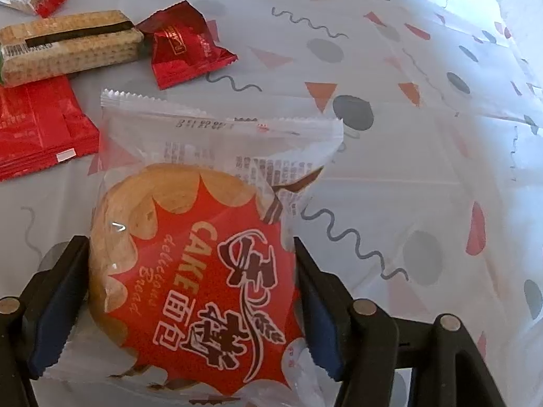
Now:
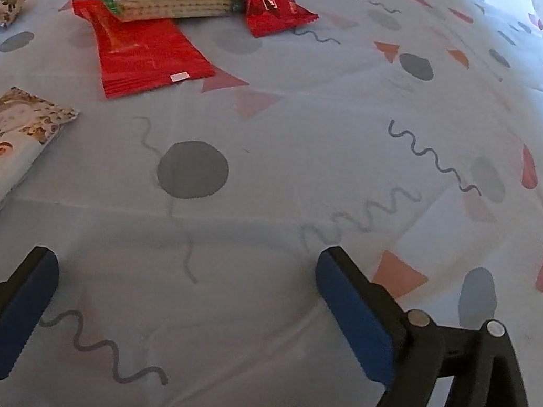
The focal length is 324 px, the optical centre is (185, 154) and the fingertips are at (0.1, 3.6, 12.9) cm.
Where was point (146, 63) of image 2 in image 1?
[32, 141]
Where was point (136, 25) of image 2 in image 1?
[25, 90]
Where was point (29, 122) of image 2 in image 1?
out of view
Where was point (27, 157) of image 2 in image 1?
out of view
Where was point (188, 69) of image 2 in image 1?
[75, 145]
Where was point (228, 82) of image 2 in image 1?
[118, 159]
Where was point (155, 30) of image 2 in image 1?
[46, 93]
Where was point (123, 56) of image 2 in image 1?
[10, 133]
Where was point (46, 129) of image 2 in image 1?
out of view
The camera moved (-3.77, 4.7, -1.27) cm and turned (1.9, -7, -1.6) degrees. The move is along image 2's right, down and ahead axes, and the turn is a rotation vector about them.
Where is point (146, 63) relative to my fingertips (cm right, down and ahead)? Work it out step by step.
Match in image 1: (32, 141)
Lens distortion: large, but it has little effect on this depth
With the camera's turn undone = (32, 141) rotated by (-1.9, 7, 1.6) degrees = (78, 149)
Parallax in y = 149 - 63 = 86 px
Pixels from centre = 149 - 154 = -5 px
Depth = (focal length * move down - pixels from centre * move ahead) / parallax = (324 * 4.7 - (-5) * (-1.27)) / 86 = (1522.8 - 6.35) / 86 = 1516.45 / 86 = 17.6 cm
Right of the camera ≈ -2.2 cm
Down from the camera ≈ -5.1 cm
From the fingertips = (right, down, depth) - fingertips = (-2.2, -5.1, 17.6) - (0.1, 3.6, 12.9) = (-2.3, -8.7, 4.7) cm
Between the fingers? no
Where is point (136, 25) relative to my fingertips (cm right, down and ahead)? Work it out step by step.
Match in image 1: (25, 90)
Lens distortion: large, but it has little effect on this depth
With the camera's turn undone = (25, 90) rotated by (-1.9, 7, 1.6) degrees = (74, 100)
Parallax in y = 100 - 25 = 75 px
Pixels from centre = 100 - 154 = -54 px
Depth = (focal length * move down - pixels from centre * move ahead) / parallax = (324 * 4.7 - (-54) * (-1.27)) / 75 = (1522.8 - 68.58) / 75 = 1454.22 / 75 = 19.4 cm
Right of the camera ≈ -3.1 cm
Down from the camera ≈ -8.2 cm
From the fingertips = (right, down, depth) - fingertips = (-3.1, -8.2, 19.4) - (0.1, 3.6, 12.9) = (-3.2, -11.8, 6.5) cm
Between the fingers? no
